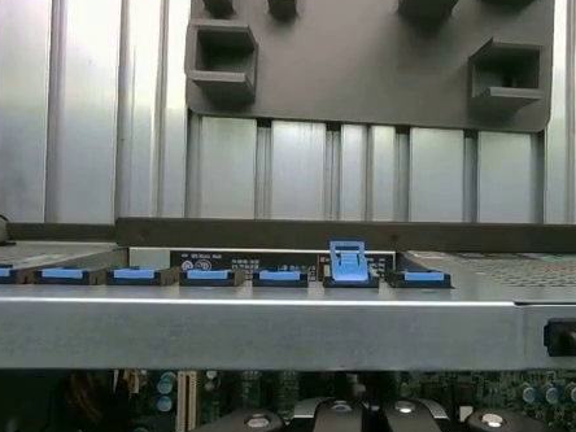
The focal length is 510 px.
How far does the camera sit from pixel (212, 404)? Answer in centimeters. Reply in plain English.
The depth of pixel (212, 404) is 27.5 centimeters.
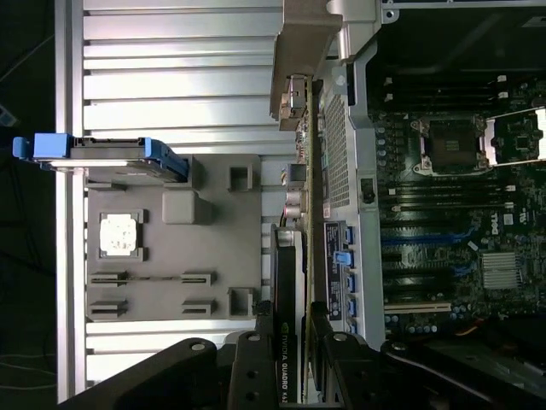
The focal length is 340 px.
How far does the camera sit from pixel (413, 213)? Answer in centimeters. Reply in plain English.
The depth of pixel (413, 213) is 41.6 centimeters.
